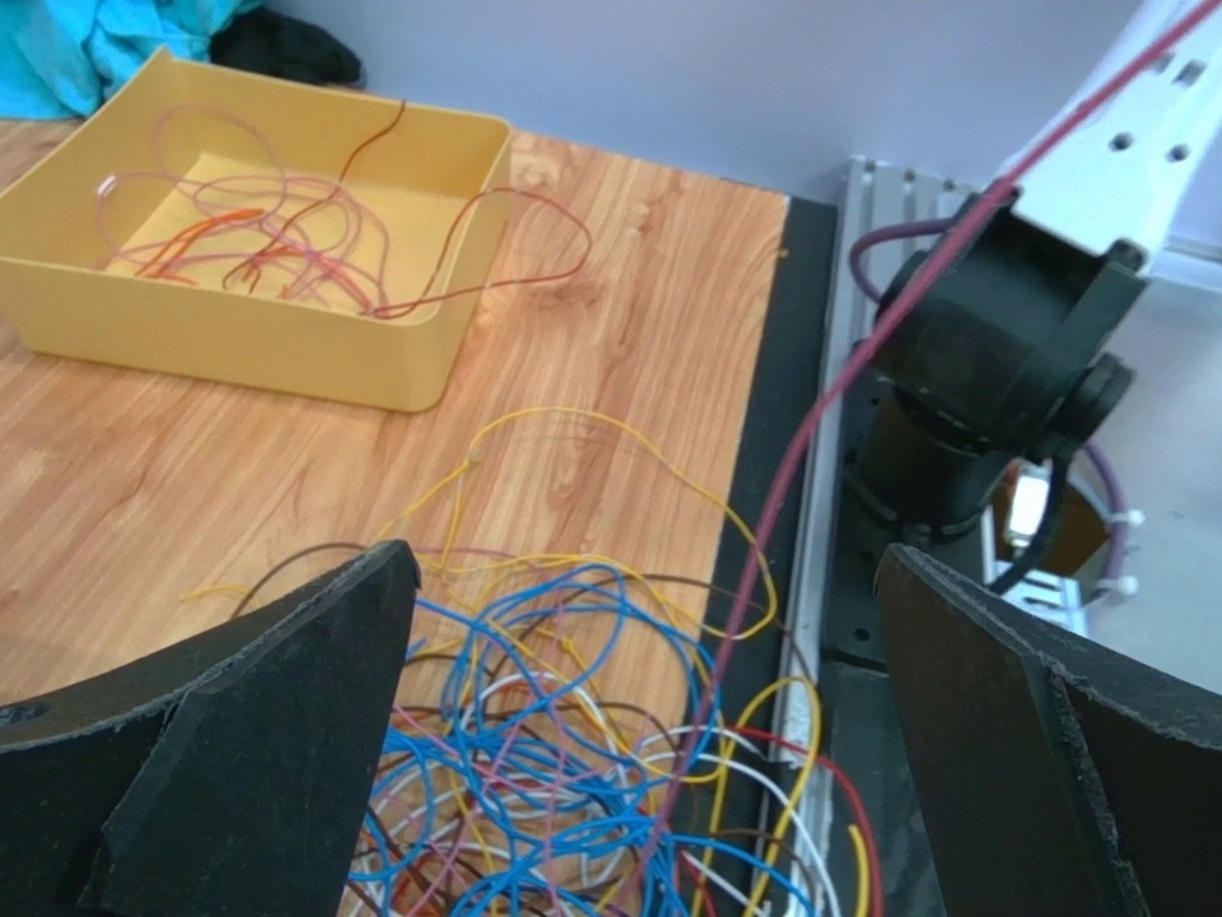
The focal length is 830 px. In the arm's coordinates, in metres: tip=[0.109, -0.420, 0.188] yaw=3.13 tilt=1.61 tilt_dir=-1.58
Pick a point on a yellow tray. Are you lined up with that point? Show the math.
Yellow tray: pixel (91, 313)
Where the gripper would land if it went straight down: (592, 858)
Gap right in the picture ≈ -0.236 m
Gap up in the picture ≈ 0.205 m
Picture right, in the arm's axes = (cos(yaw), sin(yaw)) = (cos(3.13), sin(3.13)) = (-1.000, 0.012)
Picture up, in the arm's axes = (-sin(yaw), cos(yaw)) = (-0.012, -1.000)
Move = gap right · picture right + gap up · picture up = -0.236 · (-1.000, 0.012) + 0.205 · (-0.012, -1.000) = (0.234, -0.208) m
Target = tip + move = (0.109, -0.420) + (0.234, -0.208) = (0.343, -0.628) m
Distance to move = √(0.234² + (-0.208)²) = 0.313 m
Lined up (within 0.02 m)? 0.313 ≥ 0.02, so no
